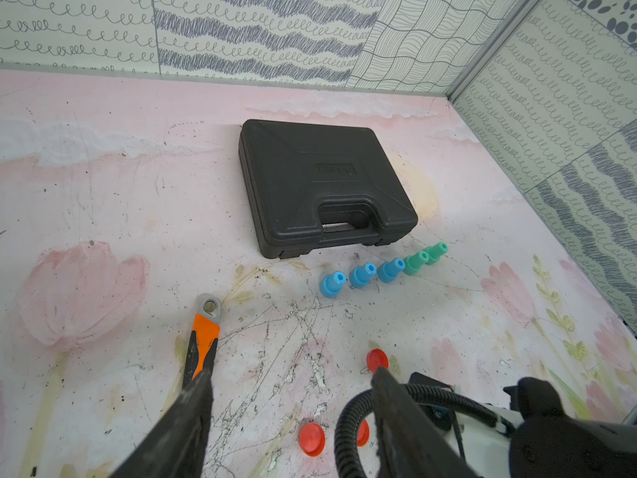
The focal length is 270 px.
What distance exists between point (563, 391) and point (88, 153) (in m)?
0.74

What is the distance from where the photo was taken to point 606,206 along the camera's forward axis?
2.116ft

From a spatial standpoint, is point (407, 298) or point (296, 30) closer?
point (407, 298)

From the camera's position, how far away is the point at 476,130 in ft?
2.76

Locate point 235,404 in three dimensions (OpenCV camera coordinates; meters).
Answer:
(-0.085, 0.156, 0.266)

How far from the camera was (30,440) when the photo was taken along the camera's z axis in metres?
0.20

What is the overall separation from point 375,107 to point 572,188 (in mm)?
494

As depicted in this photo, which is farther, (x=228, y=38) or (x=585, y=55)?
(x=585, y=55)

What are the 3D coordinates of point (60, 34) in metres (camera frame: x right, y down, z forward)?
(-0.378, -0.280, 0.350)

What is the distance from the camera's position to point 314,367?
313mm

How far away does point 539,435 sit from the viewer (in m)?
0.15

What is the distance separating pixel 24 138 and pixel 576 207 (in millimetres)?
1039

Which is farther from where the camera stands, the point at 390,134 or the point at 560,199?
the point at 560,199

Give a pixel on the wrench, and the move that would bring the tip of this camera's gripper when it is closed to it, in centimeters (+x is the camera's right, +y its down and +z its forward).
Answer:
(203, 331), offset (-11.1, 4.2, 17.3)

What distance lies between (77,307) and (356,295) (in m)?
0.32

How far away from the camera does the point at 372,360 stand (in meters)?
0.34

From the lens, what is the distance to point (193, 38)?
43.2cm

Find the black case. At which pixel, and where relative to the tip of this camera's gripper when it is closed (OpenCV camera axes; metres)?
(326, 186), offset (0.018, -0.114, 0.265)

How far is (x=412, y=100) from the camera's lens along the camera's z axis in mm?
725
